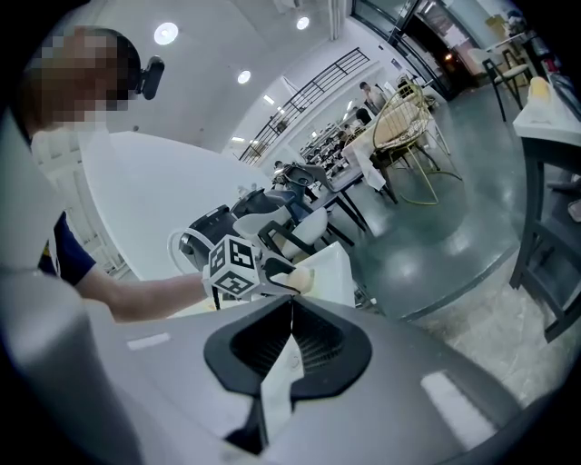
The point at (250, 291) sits 0.8 feet from the camera.
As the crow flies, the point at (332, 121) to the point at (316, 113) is 2.8 feet.
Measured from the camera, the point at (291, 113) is 15.9 feet away.
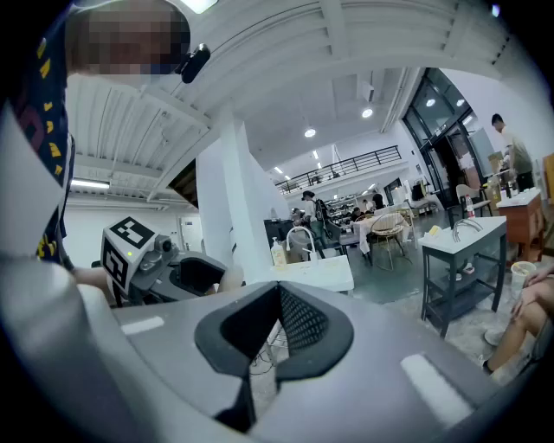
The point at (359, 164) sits 19.2 feet from the camera.
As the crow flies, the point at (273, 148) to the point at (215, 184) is 18.1 feet.
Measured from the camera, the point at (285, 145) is 21.0 feet away.
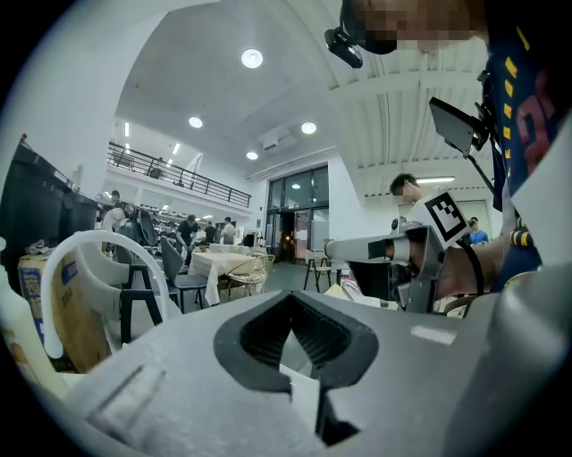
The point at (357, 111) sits 4.6 feet from the camera.
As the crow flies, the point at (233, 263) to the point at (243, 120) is 18.5 feet.
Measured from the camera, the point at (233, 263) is 4.4 feet away.
